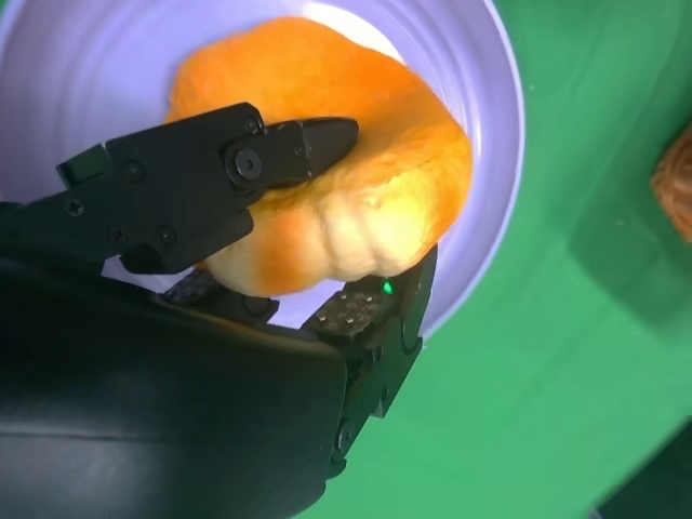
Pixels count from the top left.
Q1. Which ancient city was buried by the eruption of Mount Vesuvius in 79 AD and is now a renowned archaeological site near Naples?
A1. The ancient city was Pompeii.

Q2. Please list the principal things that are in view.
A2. The view includes a black robotic gripper, a bread-like item, a pale purple dish, a green surface, and part of a brown object at the right edge.

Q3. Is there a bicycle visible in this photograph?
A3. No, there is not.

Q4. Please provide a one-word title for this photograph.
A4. Gripping

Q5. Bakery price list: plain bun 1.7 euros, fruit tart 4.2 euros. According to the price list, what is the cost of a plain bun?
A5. The plain bun costs 1.7 euros.

Q6. Which is more close to camera, the plate at (476, 97) or the surface at (252, 141)? Reply in plain English.
A6. The surface at (252, 141) is nearer.

